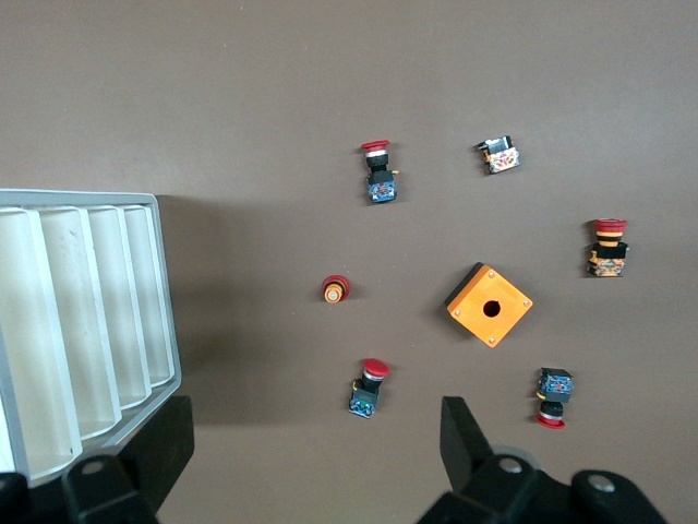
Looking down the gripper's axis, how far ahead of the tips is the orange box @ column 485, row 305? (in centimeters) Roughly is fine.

37

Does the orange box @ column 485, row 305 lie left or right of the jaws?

right

